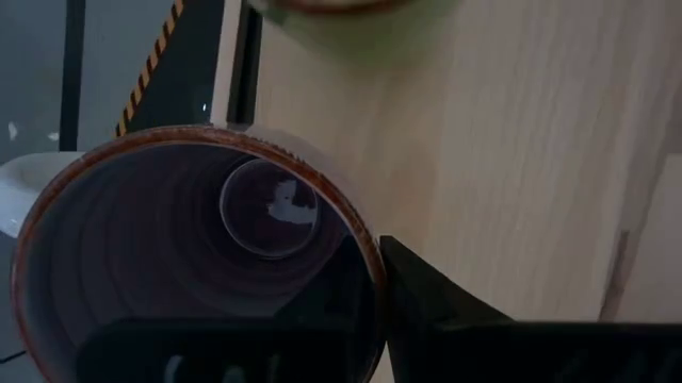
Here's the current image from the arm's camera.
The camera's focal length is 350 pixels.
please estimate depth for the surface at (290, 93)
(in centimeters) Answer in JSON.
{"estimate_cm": 18.5}
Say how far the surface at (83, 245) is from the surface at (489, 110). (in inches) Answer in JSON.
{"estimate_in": 6.9}
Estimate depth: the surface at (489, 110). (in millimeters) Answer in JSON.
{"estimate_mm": 173}
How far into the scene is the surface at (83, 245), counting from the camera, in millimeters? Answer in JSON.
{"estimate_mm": 95}
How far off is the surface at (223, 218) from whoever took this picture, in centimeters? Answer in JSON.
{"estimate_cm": 14.5}
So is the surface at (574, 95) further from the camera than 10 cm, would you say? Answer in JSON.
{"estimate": true}
